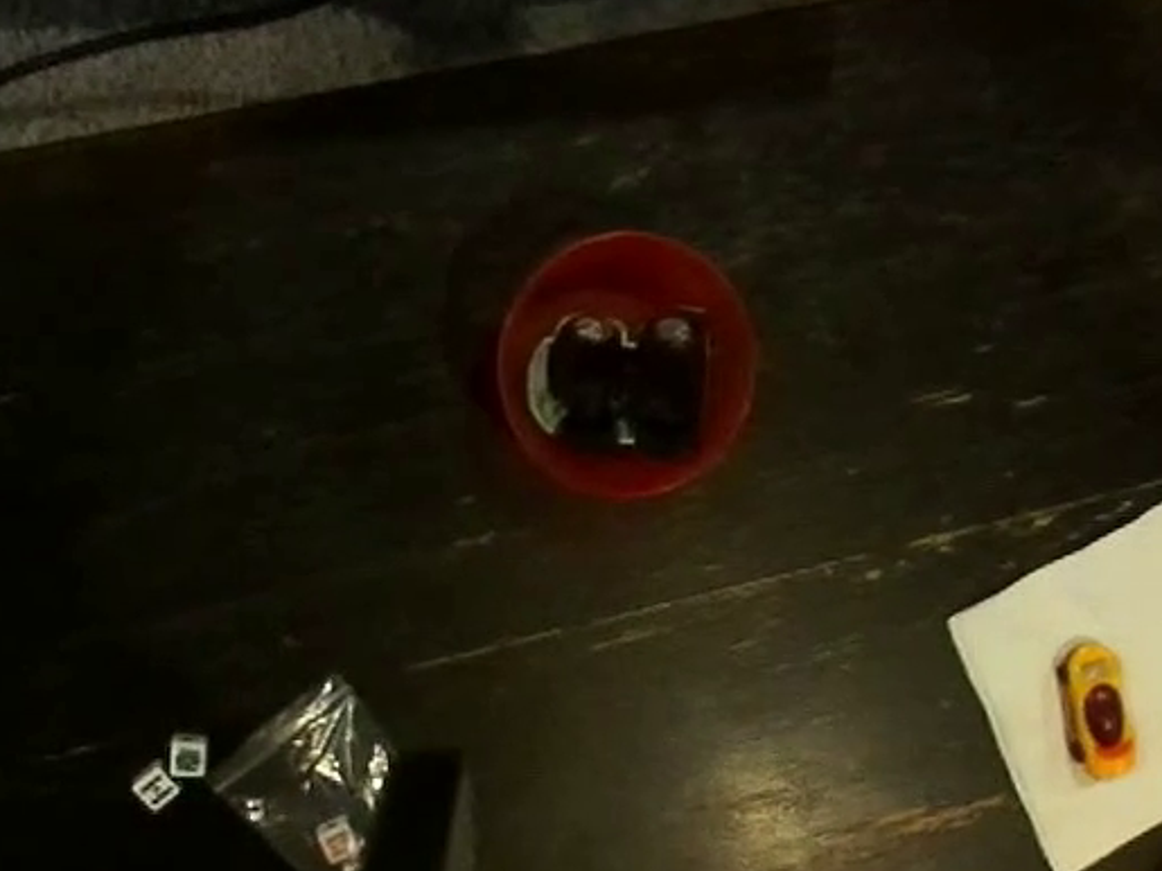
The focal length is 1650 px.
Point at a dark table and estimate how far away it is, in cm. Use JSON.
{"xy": [170, 312], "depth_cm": 75.1}
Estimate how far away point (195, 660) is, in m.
0.78
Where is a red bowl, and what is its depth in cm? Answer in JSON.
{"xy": [623, 468], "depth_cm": 76.4}
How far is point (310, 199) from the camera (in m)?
0.76
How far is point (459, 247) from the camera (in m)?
0.77
